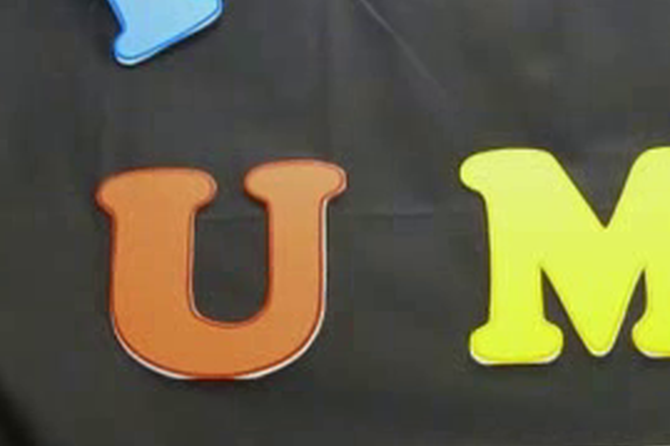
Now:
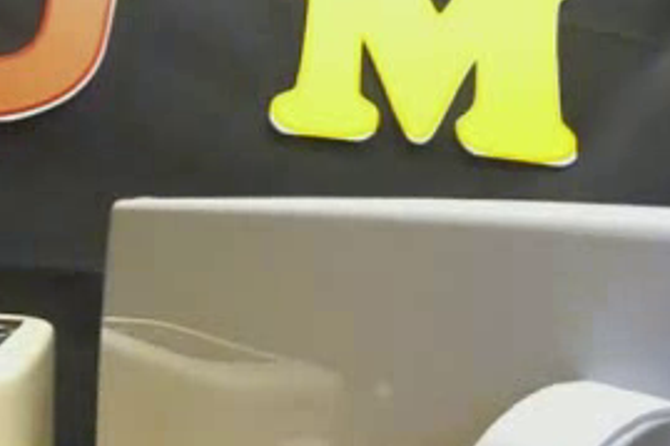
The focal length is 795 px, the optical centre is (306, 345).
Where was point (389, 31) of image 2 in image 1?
[563, 253]
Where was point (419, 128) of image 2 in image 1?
[600, 341]
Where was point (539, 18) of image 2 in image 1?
out of view
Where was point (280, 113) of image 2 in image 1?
[478, 346]
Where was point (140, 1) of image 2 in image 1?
[346, 256]
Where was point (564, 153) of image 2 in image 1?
out of view
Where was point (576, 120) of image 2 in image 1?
out of view
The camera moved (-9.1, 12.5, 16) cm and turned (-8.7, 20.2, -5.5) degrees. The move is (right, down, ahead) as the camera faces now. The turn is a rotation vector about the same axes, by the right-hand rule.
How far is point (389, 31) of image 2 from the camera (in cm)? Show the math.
Match in image 1: (563, 253)
Lens distortion: too large to triangulate
Depth by eye: about 80.0 cm
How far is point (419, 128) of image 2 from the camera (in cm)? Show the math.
Match in image 1: (600, 341)
Lens distortion: too large to triangulate
Depth by eye: about 81.5 cm
